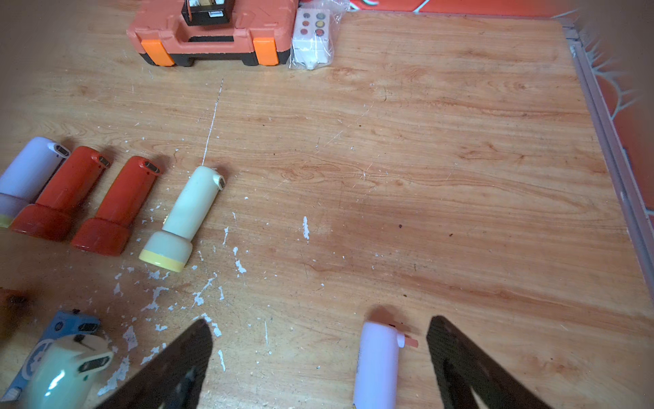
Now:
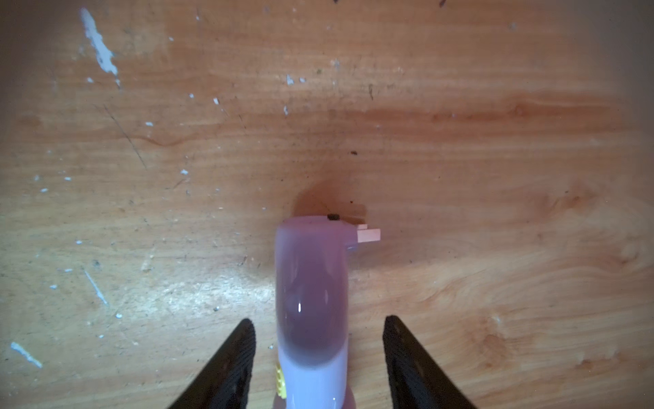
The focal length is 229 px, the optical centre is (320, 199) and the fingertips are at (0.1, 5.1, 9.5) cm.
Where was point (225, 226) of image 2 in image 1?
[334, 317]
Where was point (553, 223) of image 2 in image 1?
[546, 381]
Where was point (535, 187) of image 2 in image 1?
[525, 348]
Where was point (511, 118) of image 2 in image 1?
[498, 298]
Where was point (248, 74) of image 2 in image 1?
[359, 249]
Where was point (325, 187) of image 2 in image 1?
[388, 310]
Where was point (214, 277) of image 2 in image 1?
[322, 346]
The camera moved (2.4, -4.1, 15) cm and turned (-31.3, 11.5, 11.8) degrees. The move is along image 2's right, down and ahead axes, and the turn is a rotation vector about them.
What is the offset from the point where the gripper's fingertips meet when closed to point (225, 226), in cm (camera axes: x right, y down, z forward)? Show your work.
Match in image 1: (334, 317)
Lens distortion: small
Corrected for the turn = (334, 317) rotated by (31.3, -11.5, -11.8) degrees = (297, 183)
Shift in x = 297 - 225 = 72 px
Pixels from centre = 297 - 320 = -23 px
Depth = (focal length × move right - pixels from centre × move ahead) / shift = (229 × 2.4 - (-23) × 15) / 72 = (549.6 - (-345)) / 72 = 894.6 / 72 = 12.4 cm
Right of the camera ≈ -5.1 cm
Down from the camera ≈ 1.3 cm
Offset = (right, down, depth) - fingertips = (-5.1, 1.3, 12.4) - (0.1, 5.1, 9.5) = (-5.2, -3.8, 2.9) cm
Would closing now pinch that exact spot? no
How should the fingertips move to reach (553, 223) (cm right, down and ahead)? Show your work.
Match in image 1: (546, 381)
Lens distortion: small
Corrected for the turn = (546, 381) rotated by (31.3, -11.5, -11.8) degrees = (454, 187)
Shift in x = 454 - 553 = -99 px
Pixels from centre = 454 - 320 = 134 px
Depth = (focal length × move right - pixels from centre × move ahead) / shift = (229 × 2.4 - 134 × 15) / (-99) = (549.6 - 2010) / (-99) = -1460.4 / (-99) = 14.8 cm
Right of the camera = (x - centre x) × depth / focal length = (553 - 320) × 14.8 / 229 = 15.1 cm
Down from the camera = (y - centre y) × depth / focal length = (223 - 199) × 14.8 / 229 = 1.6 cm
Offset = (right, down, depth) - fingertips = (15.1, 1.6, 14.8) - (0.1, 5.1, 9.5) = (15.0, -3.5, 5.3) cm
Would closing now pinch that exact spot? no
